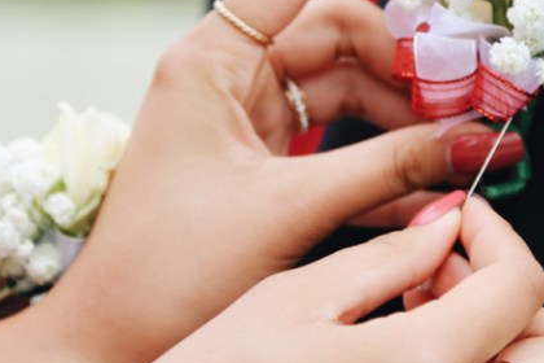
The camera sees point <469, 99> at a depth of 0.51 meters.
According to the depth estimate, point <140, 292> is 0.53 meters from the camera.
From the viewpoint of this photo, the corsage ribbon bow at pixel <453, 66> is 0.50 meters away.
